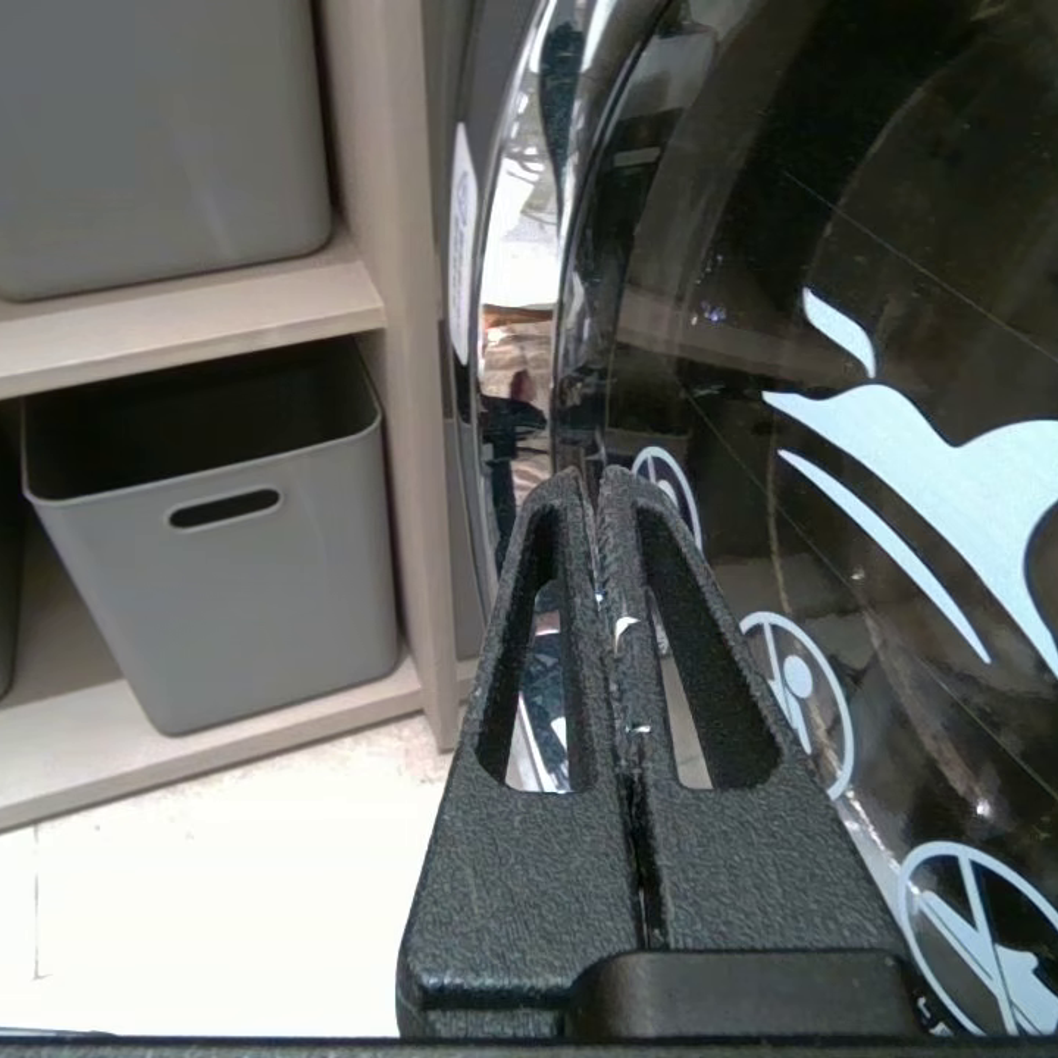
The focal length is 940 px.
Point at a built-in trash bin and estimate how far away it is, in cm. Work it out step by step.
Position in the image: (207, 479)
Endpoints: (69, 572), (384, 510)
Size in pixels = √((384 − 69)² + (572 − 510)²) = 321 px
Actual size ≈ 24.1 cm
Depth = focal length × actual size ÷ size in pixels = 940 × 24.1 ÷ 321 = 70.6 cm
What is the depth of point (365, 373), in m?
0.75
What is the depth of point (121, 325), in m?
0.62
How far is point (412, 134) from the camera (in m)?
0.52
